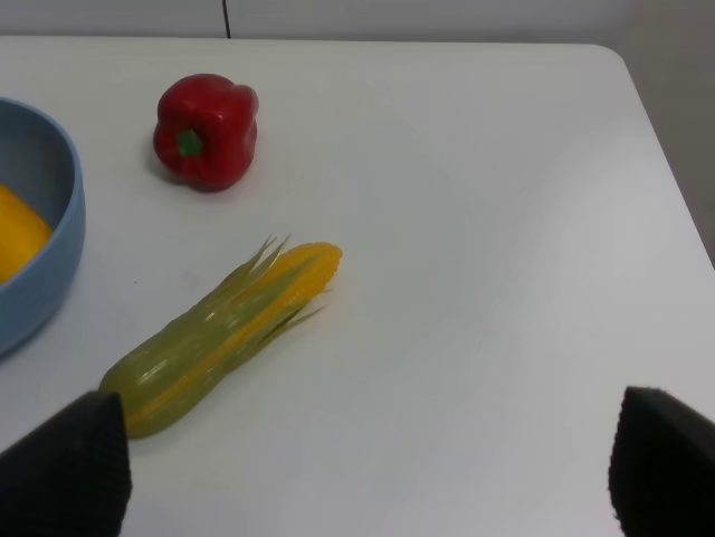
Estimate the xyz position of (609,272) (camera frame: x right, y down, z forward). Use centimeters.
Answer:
(18.1, 0.2, 49.8)

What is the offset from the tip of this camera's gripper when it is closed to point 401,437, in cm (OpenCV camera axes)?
(2.3, 7.2, 29.1)

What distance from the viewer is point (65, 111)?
59.6 centimetres

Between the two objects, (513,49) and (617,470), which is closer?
(617,470)

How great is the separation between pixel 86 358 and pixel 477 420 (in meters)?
0.251

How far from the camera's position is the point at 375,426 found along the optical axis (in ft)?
1.363

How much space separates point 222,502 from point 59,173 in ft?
0.781

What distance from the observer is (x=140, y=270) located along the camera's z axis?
0.487 m

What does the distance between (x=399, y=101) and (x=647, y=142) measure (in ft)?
0.714

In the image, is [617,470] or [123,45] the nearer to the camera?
[617,470]

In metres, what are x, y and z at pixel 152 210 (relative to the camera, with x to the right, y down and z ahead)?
(-0.159, -0.045, 0.524)

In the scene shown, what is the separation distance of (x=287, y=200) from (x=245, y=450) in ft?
0.682

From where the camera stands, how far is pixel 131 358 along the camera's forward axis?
15.56 inches

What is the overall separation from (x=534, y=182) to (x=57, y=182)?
35.7 centimetres

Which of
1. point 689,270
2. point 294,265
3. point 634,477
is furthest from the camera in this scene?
point 689,270

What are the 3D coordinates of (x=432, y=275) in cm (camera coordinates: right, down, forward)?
(5.3, 0.5, 49.1)

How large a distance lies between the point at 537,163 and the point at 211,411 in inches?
13.11

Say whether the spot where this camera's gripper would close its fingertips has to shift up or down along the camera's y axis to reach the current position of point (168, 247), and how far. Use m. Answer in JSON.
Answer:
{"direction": "up", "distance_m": 0.046}

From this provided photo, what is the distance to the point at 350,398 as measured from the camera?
0.427m

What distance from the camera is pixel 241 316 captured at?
0.421 metres

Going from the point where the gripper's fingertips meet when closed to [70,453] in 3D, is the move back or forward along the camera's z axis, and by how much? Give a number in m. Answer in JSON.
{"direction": "back", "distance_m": 0.025}

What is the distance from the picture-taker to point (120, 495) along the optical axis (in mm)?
115

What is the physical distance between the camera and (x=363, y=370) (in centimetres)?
44.0

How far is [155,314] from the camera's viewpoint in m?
0.463

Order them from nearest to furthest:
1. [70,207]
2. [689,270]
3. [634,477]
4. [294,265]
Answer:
[634,477], [70,207], [294,265], [689,270]

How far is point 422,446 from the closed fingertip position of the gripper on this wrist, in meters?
0.300

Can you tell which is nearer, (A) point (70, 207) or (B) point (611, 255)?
(A) point (70, 207)
